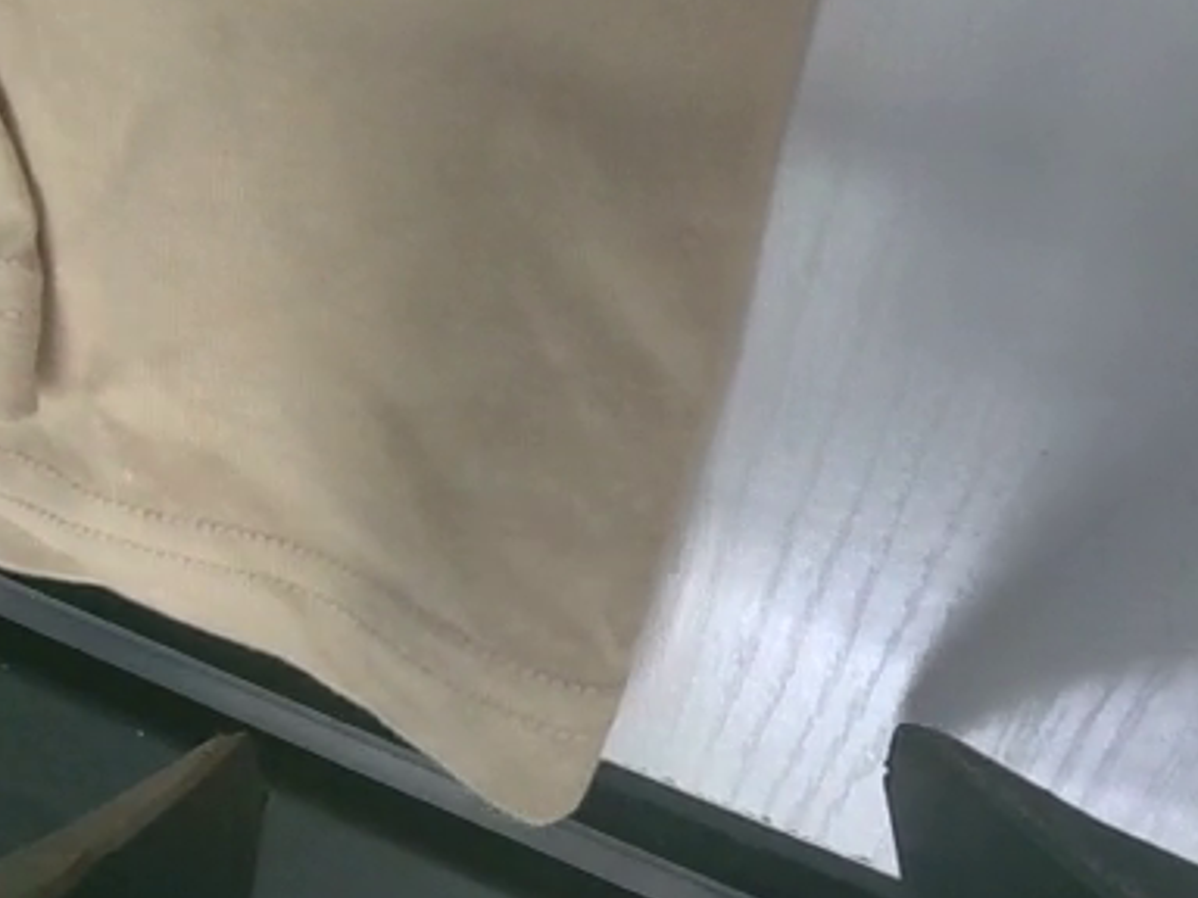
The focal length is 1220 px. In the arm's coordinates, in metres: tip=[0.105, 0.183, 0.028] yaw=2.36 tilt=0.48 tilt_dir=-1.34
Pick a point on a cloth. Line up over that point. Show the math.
Cloth: at (291, 207)
Where the gripper would land: (640, 669)
Offset right in the image ≈ -0.046 m
Offset up in the image ≈ 0.055 m
Image right, in the arm's axes = (cos(yaw), sin(yaw)) = (cos(2.36), sin(2.36)) = (-0.710, 0.704)
Image up, in the arm's axes = (-sin(yaw), cos(yaw)) = (-0.704, -0.710)
Move = offset right × image right + offset up × image up = -0.046 × (-0.710, 0.704) + 0.055 × (-0.704, -0.710) = (-0.006, -0.071) m
New position = tip + move = (0.105, 0.183) + (-0.006, -0.071) = (0.099, 0.112) m
Length of the move = √((-0.006)² + (-0.071)²) = 0.071 m
Lined up to begin with (within 0.02 m)? 0.071 ≥ 0.02, so no
